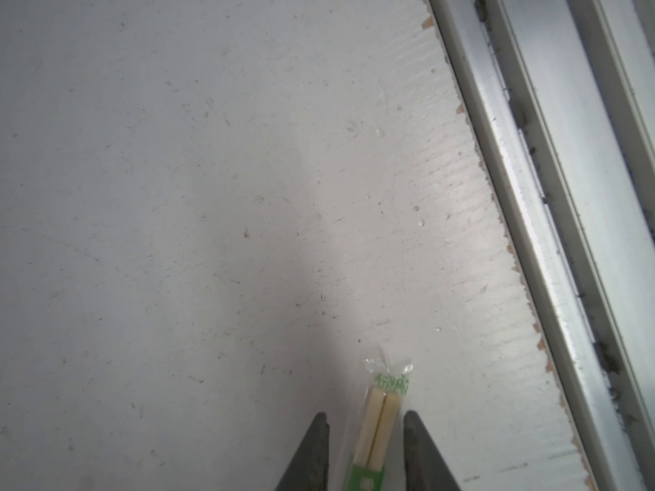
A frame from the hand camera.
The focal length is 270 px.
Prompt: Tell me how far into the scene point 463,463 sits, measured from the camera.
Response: It's about 9.7 centimetres away.

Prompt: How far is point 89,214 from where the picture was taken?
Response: 14.1 centimetres, roughly.

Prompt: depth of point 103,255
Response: 13.9 centimetres.

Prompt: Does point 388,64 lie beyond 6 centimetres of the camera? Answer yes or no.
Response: yes

